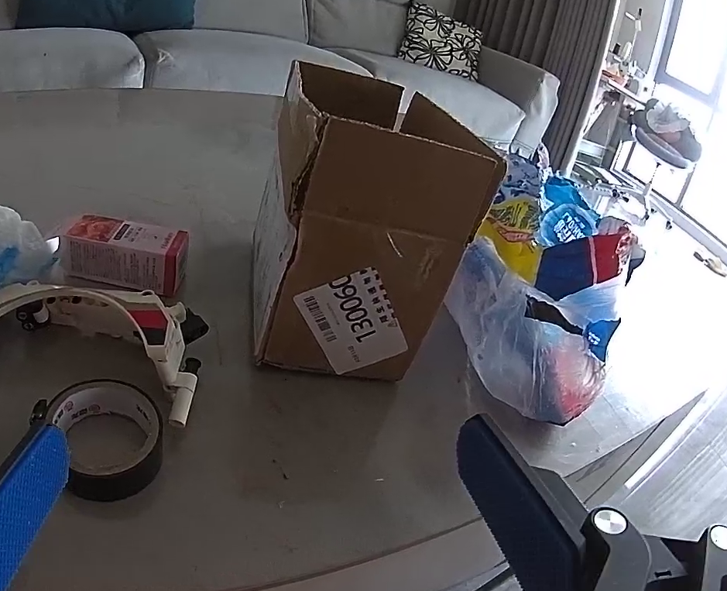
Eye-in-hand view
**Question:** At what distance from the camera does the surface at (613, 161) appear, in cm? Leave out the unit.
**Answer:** 345.1

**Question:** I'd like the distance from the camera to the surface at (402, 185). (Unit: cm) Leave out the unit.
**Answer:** 17.9

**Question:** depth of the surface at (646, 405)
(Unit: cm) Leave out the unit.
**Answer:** 31.1

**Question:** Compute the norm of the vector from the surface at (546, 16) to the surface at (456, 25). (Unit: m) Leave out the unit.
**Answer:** 0.496

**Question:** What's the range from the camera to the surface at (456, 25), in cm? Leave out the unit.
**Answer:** 199.2

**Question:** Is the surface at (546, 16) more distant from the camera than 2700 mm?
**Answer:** No

